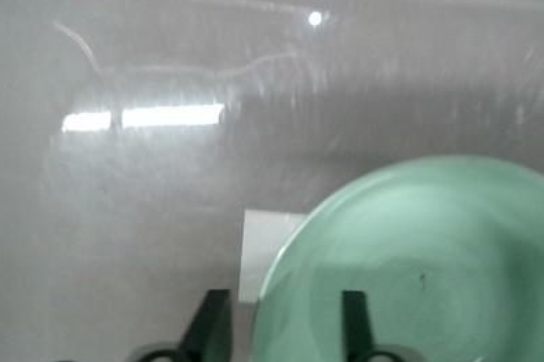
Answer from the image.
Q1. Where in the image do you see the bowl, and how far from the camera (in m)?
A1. <466, 314>, 0.205m

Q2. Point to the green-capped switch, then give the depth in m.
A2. no green-capped switch in view

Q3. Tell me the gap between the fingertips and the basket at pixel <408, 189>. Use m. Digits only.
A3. can't see any basket

